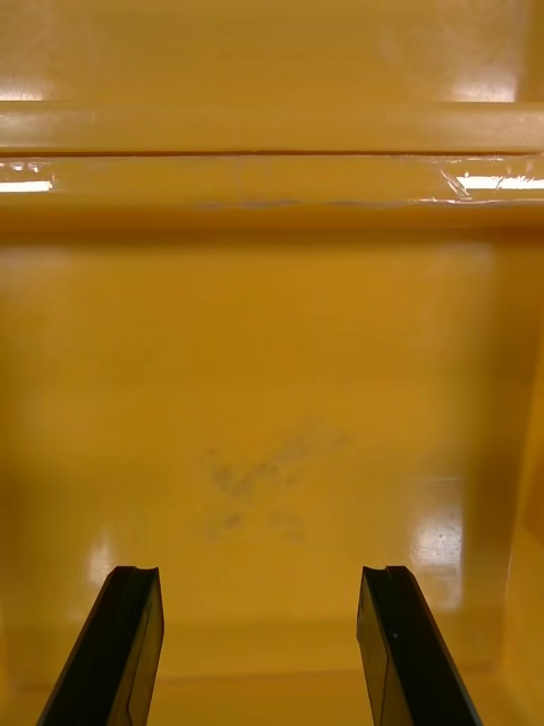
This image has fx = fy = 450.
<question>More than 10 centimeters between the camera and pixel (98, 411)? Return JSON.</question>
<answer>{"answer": true}</answer>
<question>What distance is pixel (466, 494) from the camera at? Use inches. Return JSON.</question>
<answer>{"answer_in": 9.9}</answer>
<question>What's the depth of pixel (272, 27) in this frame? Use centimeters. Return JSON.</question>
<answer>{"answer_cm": 19.2}</answer>
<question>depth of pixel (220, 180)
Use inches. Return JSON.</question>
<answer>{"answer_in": 5.8}</answer>
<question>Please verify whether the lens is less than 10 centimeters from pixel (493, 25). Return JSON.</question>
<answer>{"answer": false}</answer>
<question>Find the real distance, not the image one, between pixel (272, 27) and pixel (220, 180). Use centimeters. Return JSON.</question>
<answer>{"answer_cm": 9.9}</answer>
